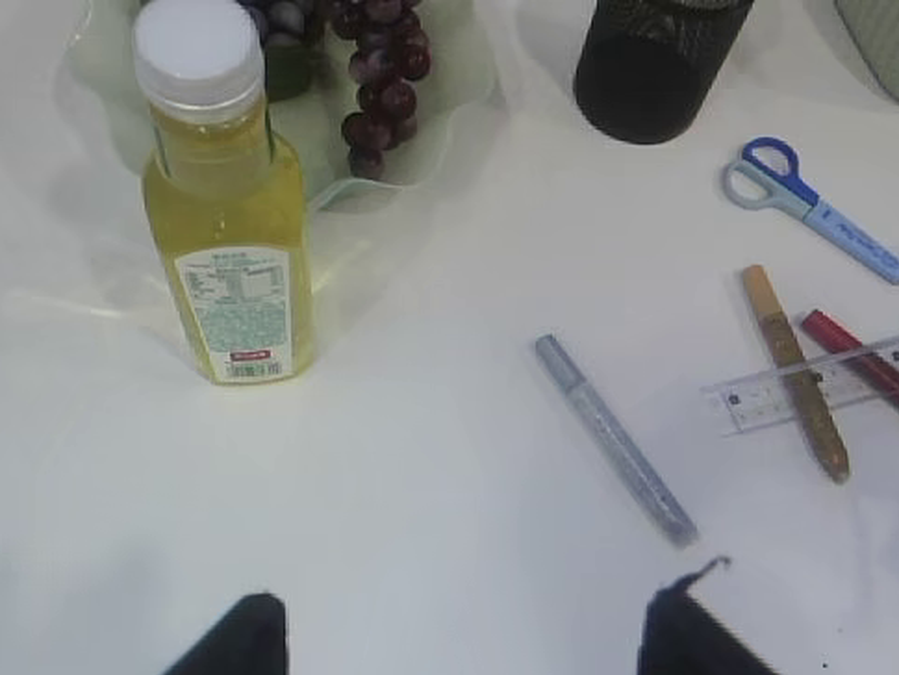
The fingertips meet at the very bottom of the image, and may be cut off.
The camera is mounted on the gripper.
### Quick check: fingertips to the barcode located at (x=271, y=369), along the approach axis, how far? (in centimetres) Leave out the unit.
32.0

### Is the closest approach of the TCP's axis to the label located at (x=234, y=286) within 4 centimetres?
Nope.

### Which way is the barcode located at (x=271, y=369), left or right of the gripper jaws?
left

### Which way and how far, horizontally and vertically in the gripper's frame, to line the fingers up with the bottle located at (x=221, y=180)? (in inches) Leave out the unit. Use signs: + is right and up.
[-3.3, 1.4]

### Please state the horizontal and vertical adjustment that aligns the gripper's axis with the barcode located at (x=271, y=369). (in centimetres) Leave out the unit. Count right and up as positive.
[-9.0, -6.6]

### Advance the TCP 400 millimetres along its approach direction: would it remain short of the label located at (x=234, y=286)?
Nope.

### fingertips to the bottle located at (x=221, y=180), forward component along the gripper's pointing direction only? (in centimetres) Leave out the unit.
22.8

